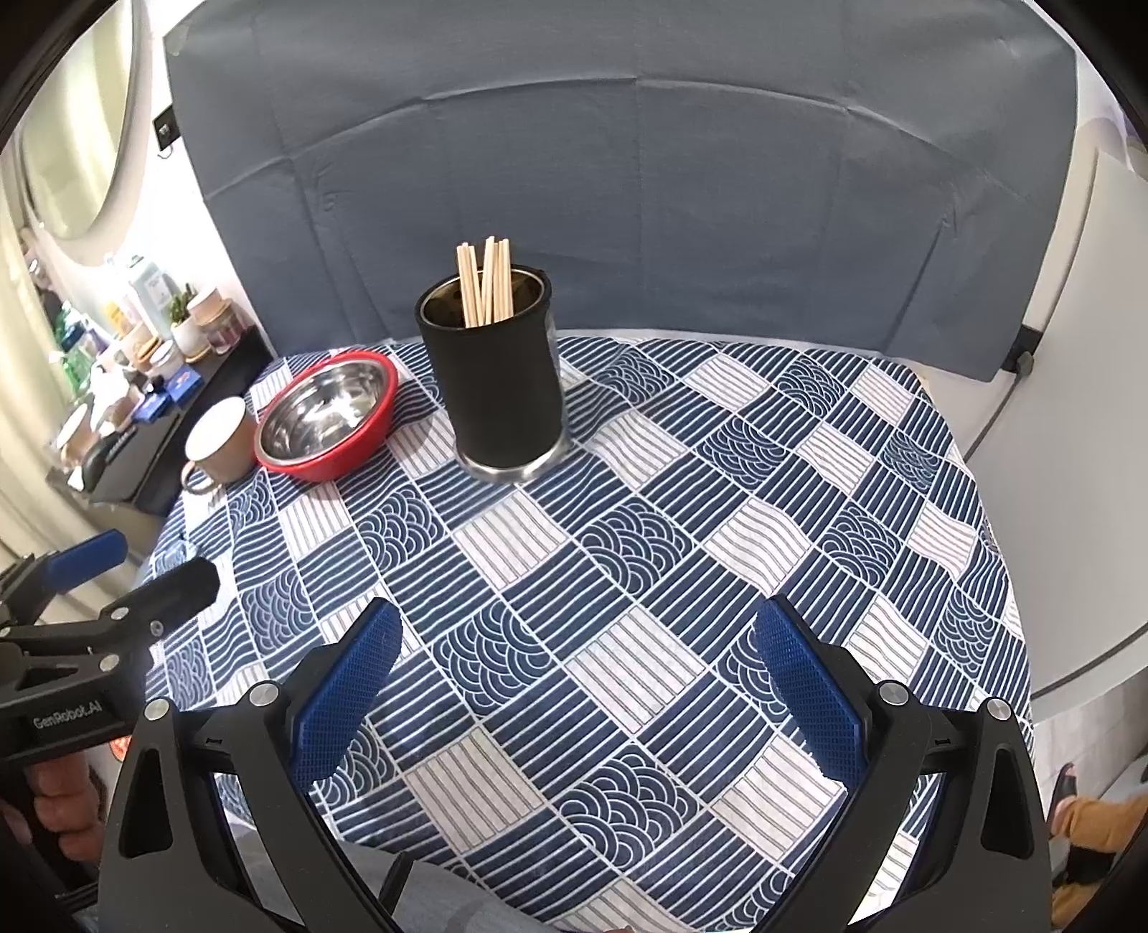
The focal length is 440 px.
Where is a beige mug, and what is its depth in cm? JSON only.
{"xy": [219, 439], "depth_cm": 38.7}
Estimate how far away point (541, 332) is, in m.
0.31
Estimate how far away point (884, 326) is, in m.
0.45
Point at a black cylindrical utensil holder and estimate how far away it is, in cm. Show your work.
Location: (502, 387)
Endpoints: (438, 382), (557, 369)
Size in pixels = sqrt((557 - 438)^2 + (382 - 369)^2) = 120 px
Physical size: about 9.7 cm
Distance from the camera = focal length * physical size / size in pixels = 440 * 9.7 / 120 = 35.6 cm
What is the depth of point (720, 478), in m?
0.39
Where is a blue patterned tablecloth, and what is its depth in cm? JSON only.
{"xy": [717, 517], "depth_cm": 36.5}
